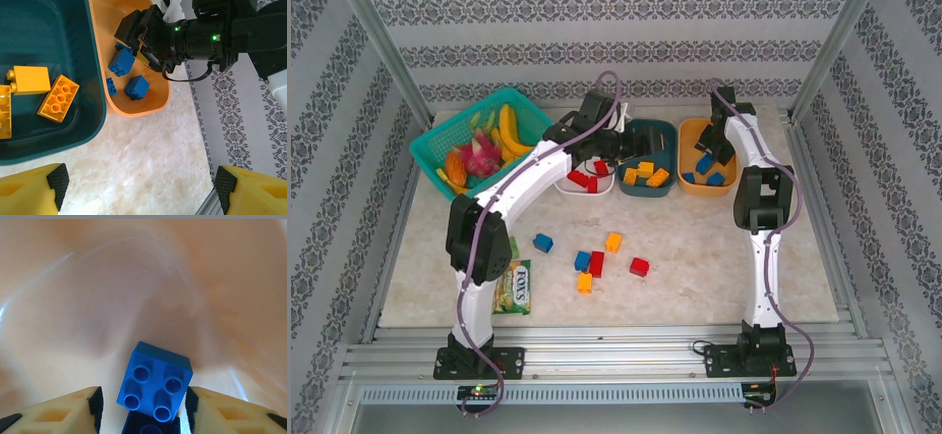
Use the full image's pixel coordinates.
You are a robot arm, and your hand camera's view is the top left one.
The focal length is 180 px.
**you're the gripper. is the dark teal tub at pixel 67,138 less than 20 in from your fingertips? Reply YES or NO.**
YES

